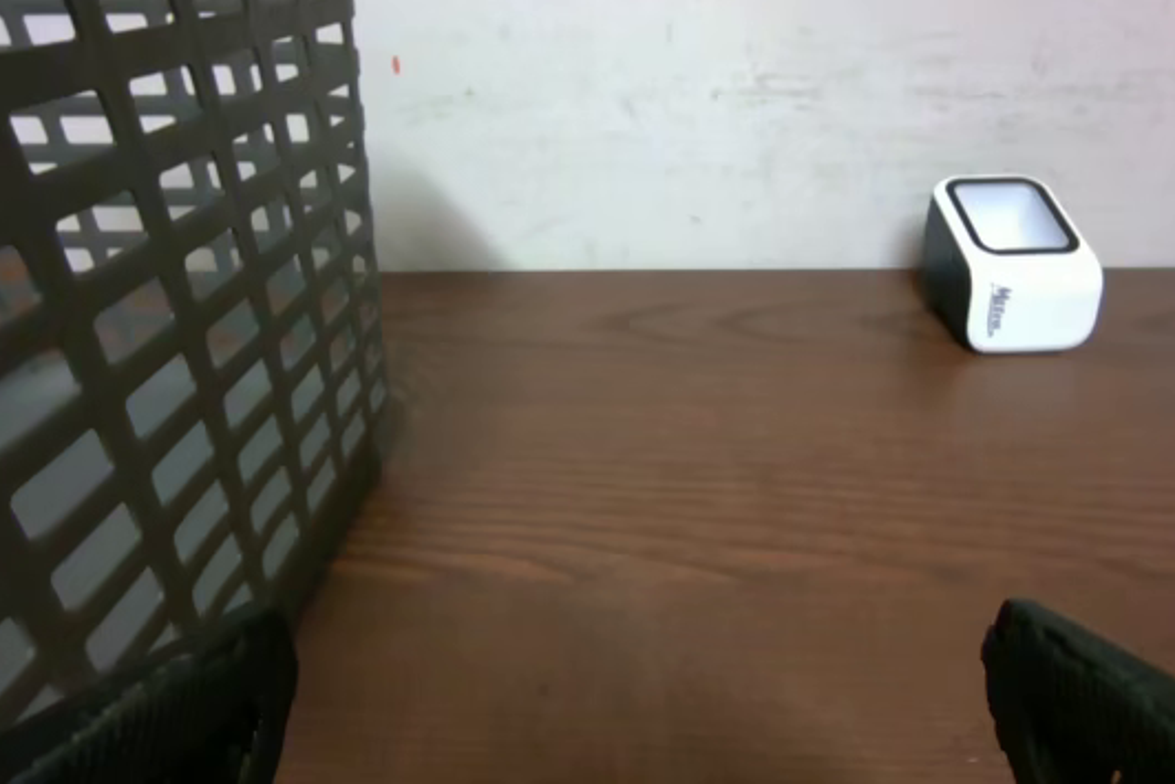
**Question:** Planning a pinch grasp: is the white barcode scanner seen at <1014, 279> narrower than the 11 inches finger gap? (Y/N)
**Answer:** Y

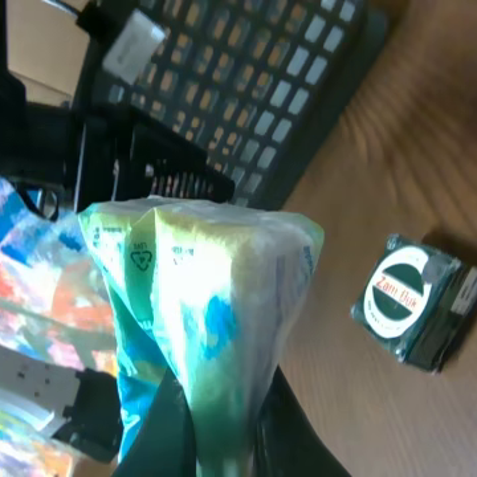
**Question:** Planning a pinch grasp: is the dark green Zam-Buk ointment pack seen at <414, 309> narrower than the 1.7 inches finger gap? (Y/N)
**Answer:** N

